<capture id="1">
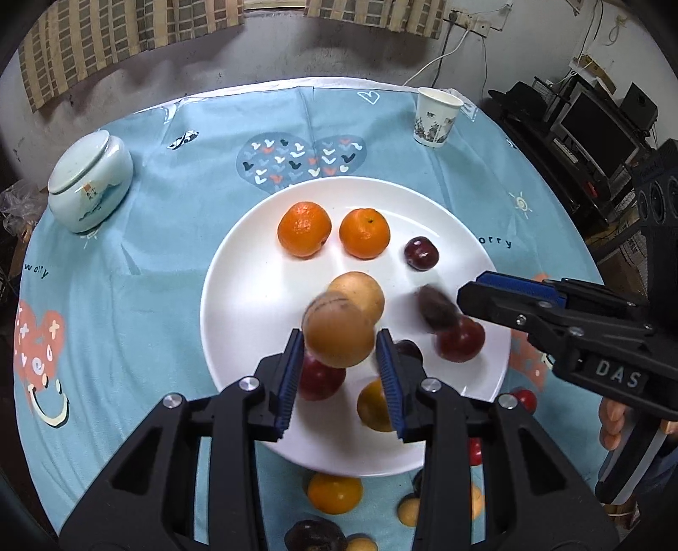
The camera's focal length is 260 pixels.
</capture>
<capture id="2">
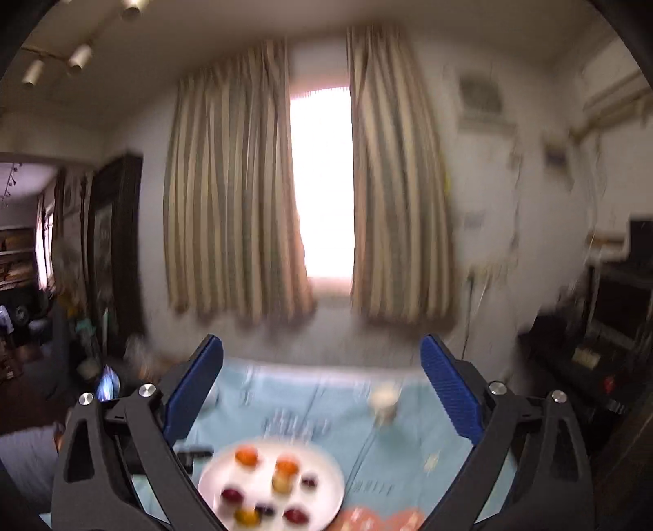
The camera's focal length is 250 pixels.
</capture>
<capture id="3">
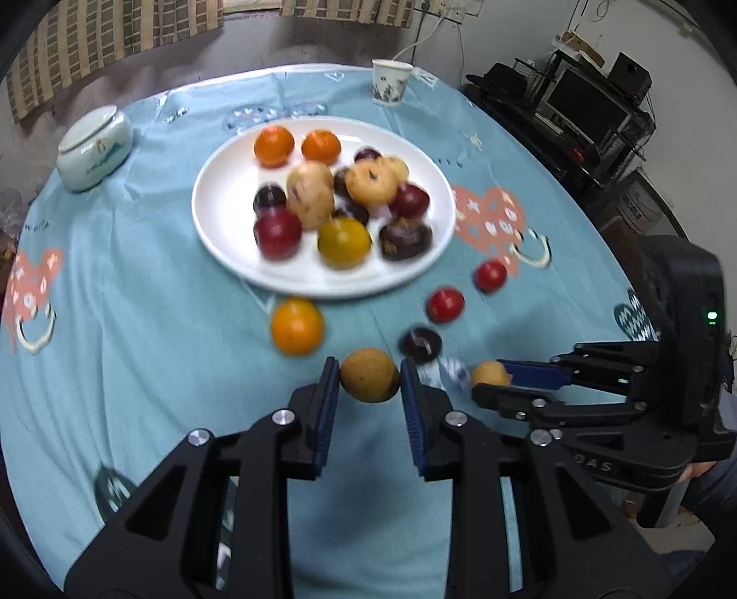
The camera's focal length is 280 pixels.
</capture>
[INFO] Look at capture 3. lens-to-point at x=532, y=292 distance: 27.3 centimeters.
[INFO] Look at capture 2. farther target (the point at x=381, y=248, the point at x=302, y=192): The point at x=302, y=192.
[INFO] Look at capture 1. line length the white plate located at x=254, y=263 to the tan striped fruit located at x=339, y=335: 12.3 centimeters.
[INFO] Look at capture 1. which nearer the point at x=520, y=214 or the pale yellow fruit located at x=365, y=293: The pale yellow fruit located at x=365, y=293.
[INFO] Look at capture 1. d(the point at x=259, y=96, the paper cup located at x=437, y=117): 29.5 centimeters.
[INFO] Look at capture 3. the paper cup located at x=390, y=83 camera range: 38.5 centimeters.
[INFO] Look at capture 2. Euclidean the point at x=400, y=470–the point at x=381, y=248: 82.2 centimeters.
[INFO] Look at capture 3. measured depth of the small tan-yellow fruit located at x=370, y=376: 11.6 centimeters.
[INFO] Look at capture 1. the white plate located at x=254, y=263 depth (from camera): 21.1 centimeters.
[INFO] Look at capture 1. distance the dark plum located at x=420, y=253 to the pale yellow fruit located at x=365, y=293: 7.3 centimeters.
